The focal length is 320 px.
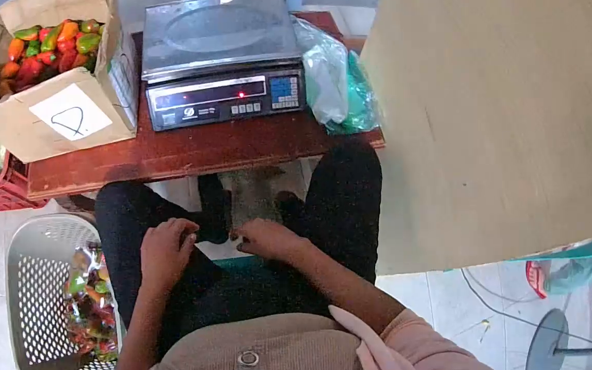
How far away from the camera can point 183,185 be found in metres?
1.01

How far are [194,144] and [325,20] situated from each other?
0.52 metres

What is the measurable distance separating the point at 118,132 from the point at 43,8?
39.7cm

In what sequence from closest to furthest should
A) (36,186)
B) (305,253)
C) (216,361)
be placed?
(216,361) → (305,253) → (36,186)

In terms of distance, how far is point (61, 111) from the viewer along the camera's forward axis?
43.7cm

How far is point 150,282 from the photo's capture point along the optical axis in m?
0.44

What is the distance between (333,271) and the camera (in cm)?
46.7

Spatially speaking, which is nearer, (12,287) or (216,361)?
(216,361)

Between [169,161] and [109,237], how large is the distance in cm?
21.1

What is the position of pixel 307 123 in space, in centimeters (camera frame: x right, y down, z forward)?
(2.8, -13.8, 70.9)

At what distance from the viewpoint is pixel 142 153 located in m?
0.63

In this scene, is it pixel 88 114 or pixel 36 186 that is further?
pixel 36 186

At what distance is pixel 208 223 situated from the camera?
93.9 cm

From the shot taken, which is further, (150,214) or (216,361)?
(150,214)

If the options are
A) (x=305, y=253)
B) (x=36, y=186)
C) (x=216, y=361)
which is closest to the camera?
(x=216, y=361)

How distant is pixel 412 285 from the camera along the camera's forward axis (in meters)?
1.11

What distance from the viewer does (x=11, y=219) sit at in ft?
2.73

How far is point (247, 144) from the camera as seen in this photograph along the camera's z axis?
0.68 meters

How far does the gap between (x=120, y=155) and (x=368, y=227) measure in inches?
21.24

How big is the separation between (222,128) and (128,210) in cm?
26.9

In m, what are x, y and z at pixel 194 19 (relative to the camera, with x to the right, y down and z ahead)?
(-0.219, -0.379, 0.626)

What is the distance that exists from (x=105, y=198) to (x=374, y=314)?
0.53 meters

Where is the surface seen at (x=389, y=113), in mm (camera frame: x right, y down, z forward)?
(222, -160, 702)
